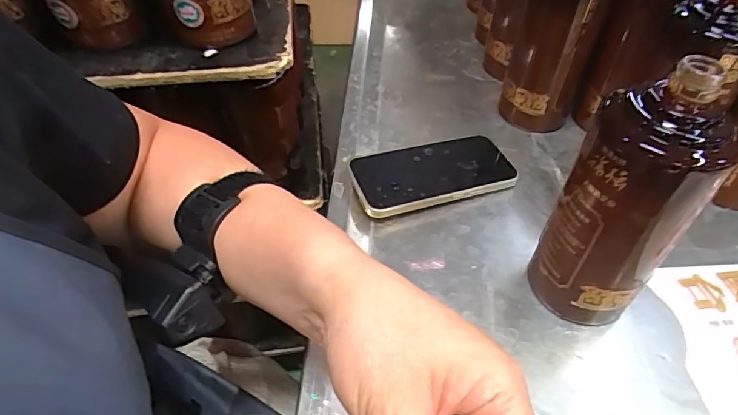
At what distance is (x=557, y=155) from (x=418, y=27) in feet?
1.058

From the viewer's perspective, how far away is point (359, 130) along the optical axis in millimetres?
486

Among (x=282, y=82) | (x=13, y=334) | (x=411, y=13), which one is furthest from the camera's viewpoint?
(x=411, y=13)

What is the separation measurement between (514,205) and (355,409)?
30.1 centimetres

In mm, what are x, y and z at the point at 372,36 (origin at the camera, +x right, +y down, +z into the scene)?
(7, -232, 630)

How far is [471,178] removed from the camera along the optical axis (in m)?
0.430

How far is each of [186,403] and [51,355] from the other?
149 millimetres

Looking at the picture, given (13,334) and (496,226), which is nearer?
(13,334)

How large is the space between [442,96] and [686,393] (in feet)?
1.270

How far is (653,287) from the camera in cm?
35.3

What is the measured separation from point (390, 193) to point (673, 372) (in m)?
0.259

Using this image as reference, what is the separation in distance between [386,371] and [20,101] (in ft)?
0.624

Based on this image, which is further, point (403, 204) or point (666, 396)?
point (403, 204)

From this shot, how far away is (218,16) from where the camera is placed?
447mm

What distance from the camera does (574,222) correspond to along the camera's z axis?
0.948 feet

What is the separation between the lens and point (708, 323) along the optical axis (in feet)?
1.090

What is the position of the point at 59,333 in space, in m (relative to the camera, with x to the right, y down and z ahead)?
(-0.123, 0.051, 0.197)

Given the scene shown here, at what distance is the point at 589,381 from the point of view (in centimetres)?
30.5

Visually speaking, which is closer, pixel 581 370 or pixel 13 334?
pixel 13 334

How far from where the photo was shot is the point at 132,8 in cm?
46.8

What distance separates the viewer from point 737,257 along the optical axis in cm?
37.9

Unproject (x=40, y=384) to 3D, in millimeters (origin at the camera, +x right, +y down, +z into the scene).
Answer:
(-120, 65, 182)

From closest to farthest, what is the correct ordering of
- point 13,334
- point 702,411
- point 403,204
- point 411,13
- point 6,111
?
point 13,334 → point 6,111 → point 702,411 → point 403,204 → point 411,13
